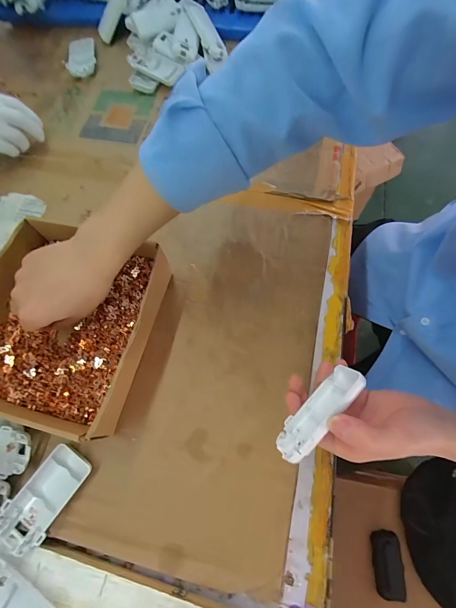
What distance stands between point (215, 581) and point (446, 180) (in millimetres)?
1406

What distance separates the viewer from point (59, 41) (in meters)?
0.563

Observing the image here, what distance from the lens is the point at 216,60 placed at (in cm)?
49.9

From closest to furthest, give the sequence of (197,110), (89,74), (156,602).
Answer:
(197,110)
(156,602)
(89,74)

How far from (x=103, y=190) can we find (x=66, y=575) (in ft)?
1.463

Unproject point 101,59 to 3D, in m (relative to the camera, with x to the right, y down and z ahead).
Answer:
(-0.217, -0.421, 0.526)

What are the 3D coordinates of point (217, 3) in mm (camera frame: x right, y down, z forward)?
(-18, -513, 523)

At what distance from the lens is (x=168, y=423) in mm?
341

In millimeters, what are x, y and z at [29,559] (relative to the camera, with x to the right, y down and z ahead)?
(-189, 243, 291)

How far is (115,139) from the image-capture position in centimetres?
47.5

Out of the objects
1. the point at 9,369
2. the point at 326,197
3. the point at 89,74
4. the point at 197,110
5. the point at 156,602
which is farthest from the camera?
the point at 89,74

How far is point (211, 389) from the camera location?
0.354 meters

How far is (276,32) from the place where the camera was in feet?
0.684

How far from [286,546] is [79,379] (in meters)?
0.277

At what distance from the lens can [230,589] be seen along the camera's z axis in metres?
0.292

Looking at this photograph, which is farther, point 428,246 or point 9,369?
point 428,246

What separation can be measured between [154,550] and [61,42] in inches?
31.47

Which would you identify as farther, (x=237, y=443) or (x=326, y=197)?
(x=326, y=197)

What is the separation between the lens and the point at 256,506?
0.318m

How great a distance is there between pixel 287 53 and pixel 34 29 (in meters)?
0.669

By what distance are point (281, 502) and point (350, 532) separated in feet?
1.489

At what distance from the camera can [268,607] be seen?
0.946 feet
